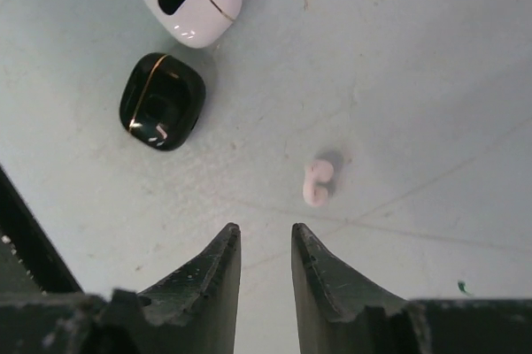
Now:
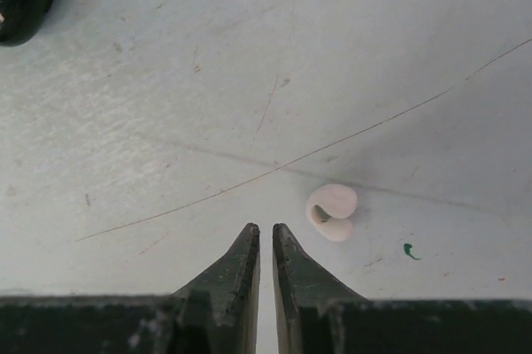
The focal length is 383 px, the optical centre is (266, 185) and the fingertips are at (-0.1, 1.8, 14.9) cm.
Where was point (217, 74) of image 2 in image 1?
[300, 159]
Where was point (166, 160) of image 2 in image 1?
[266, 221]
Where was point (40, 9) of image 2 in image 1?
[189, 128]
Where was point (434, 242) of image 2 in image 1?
[484, 280]
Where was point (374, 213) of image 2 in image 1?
[428, 257]
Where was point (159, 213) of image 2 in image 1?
[260, 261]
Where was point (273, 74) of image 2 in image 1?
[339, 156]
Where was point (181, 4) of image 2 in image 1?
[275, 116]
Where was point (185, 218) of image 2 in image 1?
[278, 264]
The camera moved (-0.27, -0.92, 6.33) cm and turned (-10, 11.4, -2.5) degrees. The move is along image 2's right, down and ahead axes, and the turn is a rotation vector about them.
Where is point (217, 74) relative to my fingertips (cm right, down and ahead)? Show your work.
In image 1: (300, 159)
Lens distortion: small
With the camera's turn undone = (300, 159) rotated by (10, -11.4, 2.5) degrees = (226, 90)
Shift in y = 90 - 74 = 16 px
Pixels from centre = 90 - 185 = -95 px
Depth = (focal length · move down - pixels from centre · move ahead) / shift = (383 · (-0.92) - (-95) · 6.33) / 16 = (-352.36 - (-601.35)) / 16 = 248.99 / 16 = 15.6 cm
Right of the camera = (x - centre x) · depth / focal length = (217 - 266) · 15.6 / 383 = -2.0 cm
Down from the camera = (y - centre y) · depth / focal length = (74 - 185) · 15.6 / 383 = -4.5 cm
From the fingertips = (right, down, depth) - fingertips = (-2.0, -4.5, 15.6) - (-0.1, 1.8, 14.9) = (-1.9, -6.3, 0.7) cm
Between the fingers? no
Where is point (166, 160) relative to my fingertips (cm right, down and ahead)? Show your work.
In image 1: (266, 221)
Lens distortion: small, but the parallax is too slight for a reliable depth
Depth by eye ≈ 17.5 cm
Right of the camera = (x - centre x) · depth / focal length = (166 - 266) · 17.5 / 383 = -4.6 cm
Down from the camera = (y - centre y) · depth / focal length = (160 - 185) · 17.5 / 383 = -1.1 cm
From the fingertips = (right, down, depth) - fingertips = (-4.6, -1.1, 17.5) - (-0.1, 1.8, 14.9) = (-4.5, -2.9, 2.6) cm
Between the fingers? no
